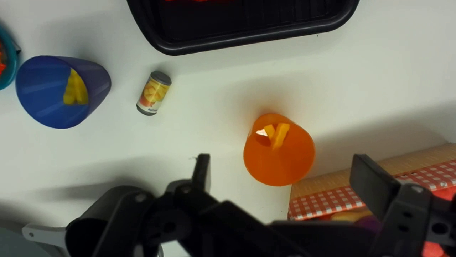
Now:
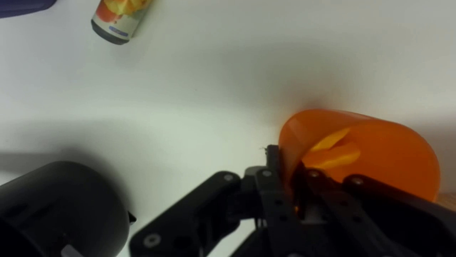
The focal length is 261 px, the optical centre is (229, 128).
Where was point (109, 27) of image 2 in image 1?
[148, 109]
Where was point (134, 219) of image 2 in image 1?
hidden
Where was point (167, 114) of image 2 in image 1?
[182, 148]
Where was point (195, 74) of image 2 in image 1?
[196, 124]
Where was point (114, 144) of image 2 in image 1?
[150, 170]
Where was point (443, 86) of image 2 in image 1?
[328, 115]
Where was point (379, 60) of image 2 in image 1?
[294, 106]
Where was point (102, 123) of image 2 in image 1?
[141, 158]
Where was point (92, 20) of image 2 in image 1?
[137, 106]
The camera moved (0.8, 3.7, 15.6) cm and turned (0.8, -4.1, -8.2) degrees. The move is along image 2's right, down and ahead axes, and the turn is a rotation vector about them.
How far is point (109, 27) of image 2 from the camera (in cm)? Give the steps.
In image 1: (148, 109)
Lens distortion: small
Without the rotation = (148, 109) rotated by (-0.8, 4.1, 8.2) degrees = (171, 103)
Parallax in y = 103 - 27 = 76 px
Pixels from centre = 103 - 128 = -25 px
Depth = (focal length * move down - pixels from centre * move ahead) / parallax = (261 * 3.7 - (-25) * 15.6) / 76 = (965.7 - (-390)) / 76 = 1355.7 / 76 = 17.8 cm
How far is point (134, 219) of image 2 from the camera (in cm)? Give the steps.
In image 1: hidden, so can't triangulate
Depth ~ 26.2 cm
